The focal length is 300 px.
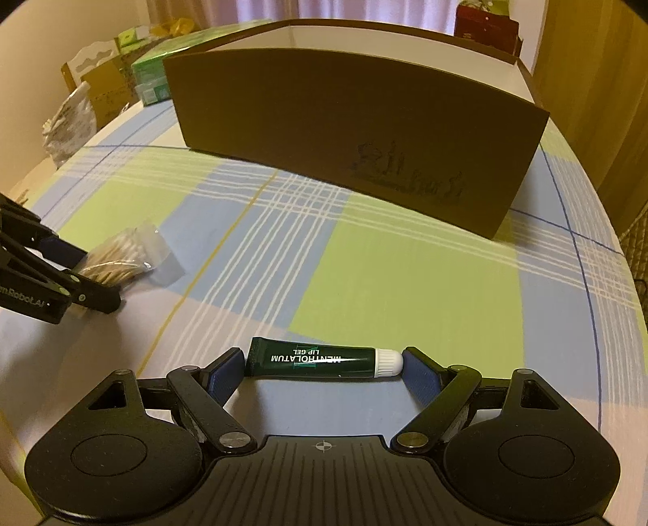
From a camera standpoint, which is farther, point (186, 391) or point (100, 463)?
point (186, 391)

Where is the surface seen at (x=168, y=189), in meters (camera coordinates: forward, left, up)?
(0.264, 0.155, 0.089)

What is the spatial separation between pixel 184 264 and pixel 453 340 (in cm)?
19.0

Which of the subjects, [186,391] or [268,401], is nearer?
[186,391]

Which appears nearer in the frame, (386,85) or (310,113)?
(386,85)

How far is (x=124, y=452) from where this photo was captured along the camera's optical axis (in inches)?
1.72

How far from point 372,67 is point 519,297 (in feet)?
0.61

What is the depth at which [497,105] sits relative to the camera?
0.14 m

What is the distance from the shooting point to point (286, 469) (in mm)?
48

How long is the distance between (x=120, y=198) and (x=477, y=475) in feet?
1.15

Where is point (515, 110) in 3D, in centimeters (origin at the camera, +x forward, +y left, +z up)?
(13.2, -11.4, 10.0)

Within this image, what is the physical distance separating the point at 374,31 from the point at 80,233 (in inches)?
17.25

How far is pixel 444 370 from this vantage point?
3.96 inches

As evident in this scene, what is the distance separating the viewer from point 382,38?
1.019ft

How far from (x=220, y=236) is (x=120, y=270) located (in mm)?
83

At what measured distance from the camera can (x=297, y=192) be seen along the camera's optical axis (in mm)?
250

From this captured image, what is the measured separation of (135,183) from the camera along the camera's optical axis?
0.28 metres

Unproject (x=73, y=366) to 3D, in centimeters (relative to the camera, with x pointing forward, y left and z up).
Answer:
(15.4, 18.0, -6.3)

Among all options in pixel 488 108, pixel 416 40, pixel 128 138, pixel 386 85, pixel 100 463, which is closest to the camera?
pixel 100 463

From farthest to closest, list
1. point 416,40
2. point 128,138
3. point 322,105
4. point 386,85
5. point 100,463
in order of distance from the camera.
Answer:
point 128,138 → point 416,40 → point 322,105 → point 386,85 → point 100,463

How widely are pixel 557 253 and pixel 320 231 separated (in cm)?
20.8

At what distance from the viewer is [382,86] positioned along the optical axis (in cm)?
16.6

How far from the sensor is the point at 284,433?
5.42 inches
